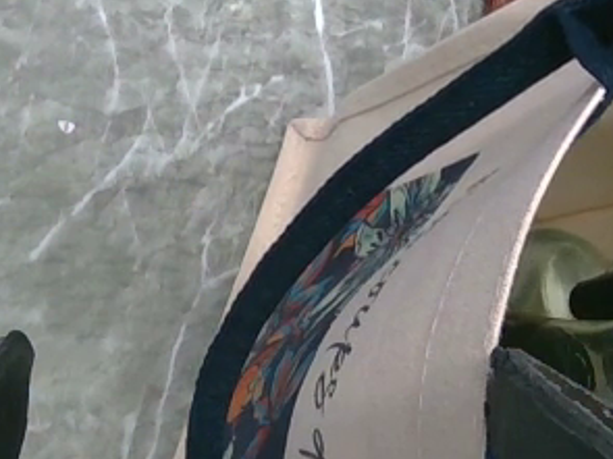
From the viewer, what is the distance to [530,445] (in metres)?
0.121

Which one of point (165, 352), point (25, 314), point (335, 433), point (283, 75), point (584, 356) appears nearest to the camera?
point (335, 433)

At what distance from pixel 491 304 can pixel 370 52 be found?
1.105 feet

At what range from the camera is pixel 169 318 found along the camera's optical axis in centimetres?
39.1

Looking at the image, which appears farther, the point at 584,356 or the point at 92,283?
the point at 92,283

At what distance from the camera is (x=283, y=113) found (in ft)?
1.460

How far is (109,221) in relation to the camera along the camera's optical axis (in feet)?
1.272

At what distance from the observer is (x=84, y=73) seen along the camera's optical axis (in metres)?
0.397

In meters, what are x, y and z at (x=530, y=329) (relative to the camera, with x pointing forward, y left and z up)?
(0.255, -0.070, -0.031)

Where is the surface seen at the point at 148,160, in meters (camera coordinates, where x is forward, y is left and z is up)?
(0.404, 0.078, 0.034)

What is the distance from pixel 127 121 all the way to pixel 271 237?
0.092 meters

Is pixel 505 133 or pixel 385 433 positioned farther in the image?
pixel 505 133

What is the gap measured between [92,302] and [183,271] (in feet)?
0.157

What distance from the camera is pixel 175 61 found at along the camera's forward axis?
42.1cm

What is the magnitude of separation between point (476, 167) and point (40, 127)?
24.5 cm

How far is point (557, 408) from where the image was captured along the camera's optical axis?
0.365 ft

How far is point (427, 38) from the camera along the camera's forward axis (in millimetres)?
503

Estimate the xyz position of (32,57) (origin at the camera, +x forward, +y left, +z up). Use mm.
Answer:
(387, 130, 82)

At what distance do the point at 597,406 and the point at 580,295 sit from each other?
8.48 inches

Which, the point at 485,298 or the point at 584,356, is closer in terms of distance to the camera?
the point at 485,298

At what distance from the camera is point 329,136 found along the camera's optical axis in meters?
0.414

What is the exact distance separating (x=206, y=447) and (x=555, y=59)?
157mm

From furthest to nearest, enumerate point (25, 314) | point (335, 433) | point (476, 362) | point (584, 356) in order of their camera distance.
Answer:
point (25, 314), point (584, 356), point (335, 433), point (476, 362)
